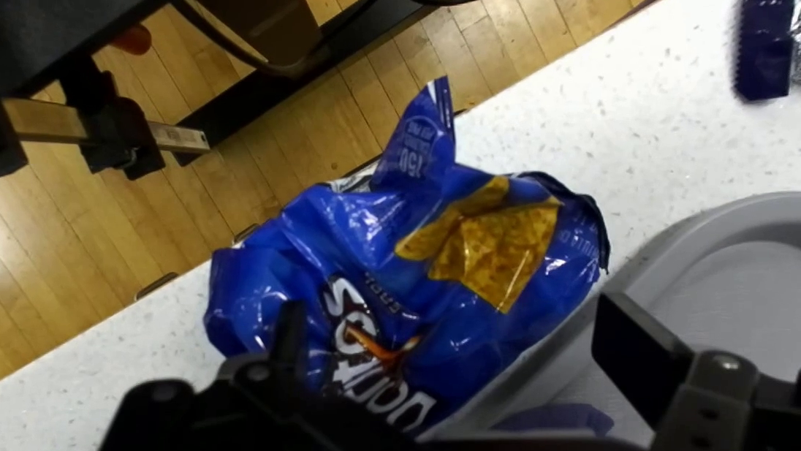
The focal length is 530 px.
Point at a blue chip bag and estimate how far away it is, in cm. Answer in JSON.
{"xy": [438, 258], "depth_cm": 16.9}
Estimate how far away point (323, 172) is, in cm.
105.8
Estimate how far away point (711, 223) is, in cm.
19.4
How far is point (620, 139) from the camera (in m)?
0.207
